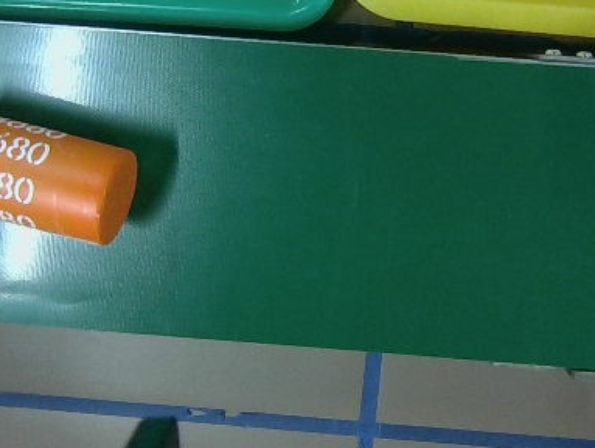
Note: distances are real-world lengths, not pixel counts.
What distance is there between the spot at <81, 273> and the spot at <55, 369>?
Just about 12.0 centimetres.
Is the gap between the camera and the spot at <55, 369> smaller than 20 centimetres? Write 1 for yes and 0 for no.
0
In this picture, how far from the camera is the spot at <81, 273>?
About 37.6 centimetres.
